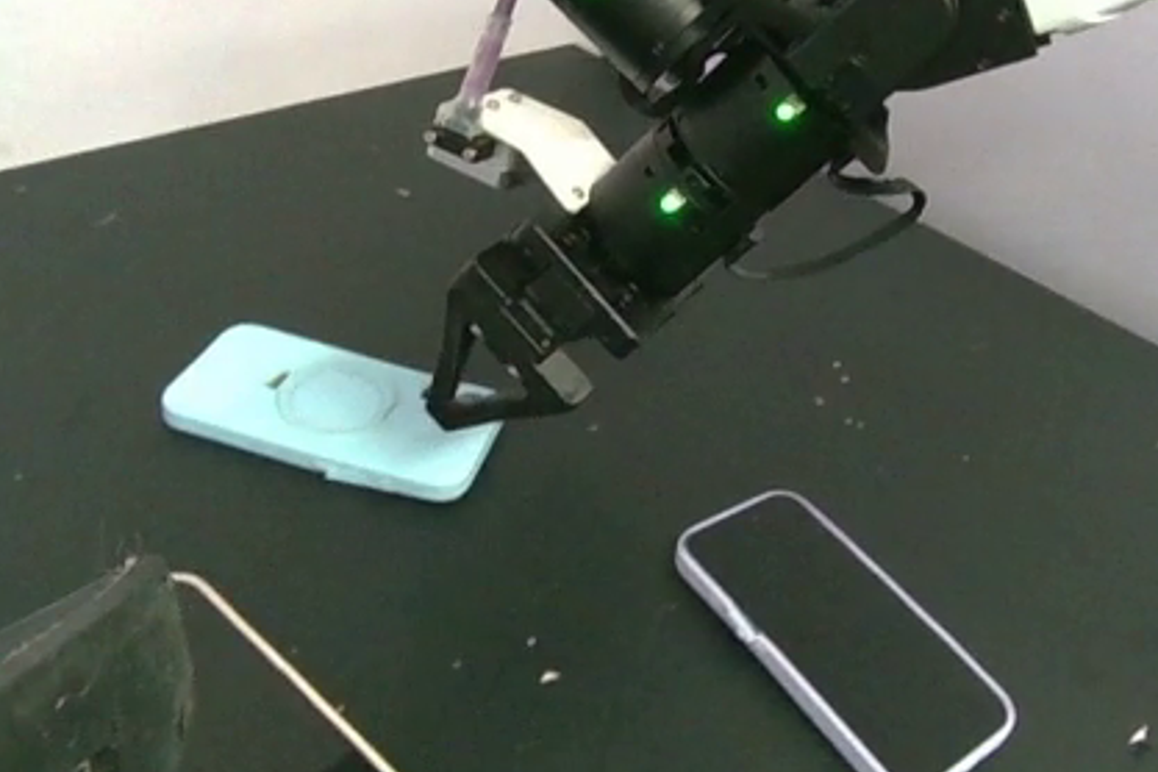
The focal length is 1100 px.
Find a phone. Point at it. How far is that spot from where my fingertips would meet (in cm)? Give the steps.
Where the fingertips would meet: at (688, 638), depth ≈ 9.6 cm
Phone: at (909, 709), depth ≈ 44.2 cm
Forward = object depth − fingertip depth = 44.2 − 9.6 = 34.6 cm
Right of the fingertips ≈ 9.2 cm
Down from the fingertips ≈ 14.9 cm
Straight-line distance = √(forward² + right² + down²) = √(34.6² + 9.2² + 14.9²) = 38.8 cm
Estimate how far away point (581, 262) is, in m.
0.421
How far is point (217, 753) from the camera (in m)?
0.371
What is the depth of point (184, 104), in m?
0.741
